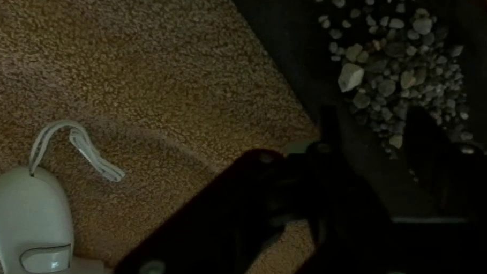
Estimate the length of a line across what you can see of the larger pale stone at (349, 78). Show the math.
Physical span ≈ 1.5 cm
Opposite edges: (345, 92), (355, 65)
Apparent span = √((355 − 345)² + (92 − 65)²) = 29 px
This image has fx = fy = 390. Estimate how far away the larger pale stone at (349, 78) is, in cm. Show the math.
Depth = focal length × physical span ÷ apparent span = 390 × 1.5 ÷ 29 = 20.2 cm
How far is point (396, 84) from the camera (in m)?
0.200
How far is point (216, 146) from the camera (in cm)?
23.1
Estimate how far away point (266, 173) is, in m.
0.112
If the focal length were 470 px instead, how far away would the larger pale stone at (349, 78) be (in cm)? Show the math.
Depth = focal length × physical span ÷ apparent span = 470 × 1.5 ÷ 29 = 24.3 cm
